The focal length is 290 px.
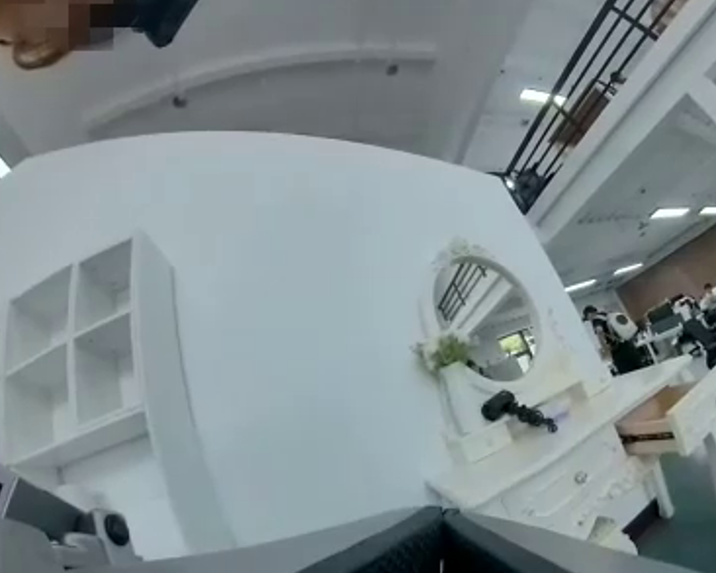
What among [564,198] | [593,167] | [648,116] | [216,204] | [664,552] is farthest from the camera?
[564,198]

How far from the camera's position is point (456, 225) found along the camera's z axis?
4.377 feet

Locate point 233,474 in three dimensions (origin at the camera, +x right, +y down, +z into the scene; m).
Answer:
(-0.443, 0.580, 0.856)

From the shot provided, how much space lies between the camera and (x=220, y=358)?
1.035 meters

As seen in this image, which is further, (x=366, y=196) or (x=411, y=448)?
(x=366, y=196)

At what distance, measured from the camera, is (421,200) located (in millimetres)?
1415

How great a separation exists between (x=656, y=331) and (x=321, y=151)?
5905 mm

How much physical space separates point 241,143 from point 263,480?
158.0cm

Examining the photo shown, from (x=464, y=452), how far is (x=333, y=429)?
43.7cm

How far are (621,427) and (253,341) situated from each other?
3.959 ft

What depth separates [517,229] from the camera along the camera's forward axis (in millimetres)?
1359

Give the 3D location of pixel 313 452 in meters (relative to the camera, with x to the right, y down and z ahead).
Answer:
(-0.168, 0.526, 0.883)

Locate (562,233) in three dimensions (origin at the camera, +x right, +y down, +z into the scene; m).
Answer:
(2.502, -0.796, 3.200)

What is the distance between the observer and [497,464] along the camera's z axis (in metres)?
0.606

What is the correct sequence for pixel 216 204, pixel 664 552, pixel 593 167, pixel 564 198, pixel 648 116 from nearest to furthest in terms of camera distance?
pixel 664 552
pixel 216 204
pixel 648 116
pixel 593 167
pixel 564 198

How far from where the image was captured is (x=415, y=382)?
98.5 centimetres

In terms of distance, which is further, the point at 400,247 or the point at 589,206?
the point at 589,206

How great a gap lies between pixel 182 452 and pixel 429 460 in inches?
31.27

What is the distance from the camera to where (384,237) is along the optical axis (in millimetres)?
1280

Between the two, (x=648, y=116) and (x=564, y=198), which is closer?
(x=648, y=116)

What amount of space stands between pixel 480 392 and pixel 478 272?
552 mm

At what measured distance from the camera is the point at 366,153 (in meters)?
1.592

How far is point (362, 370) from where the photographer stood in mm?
1006
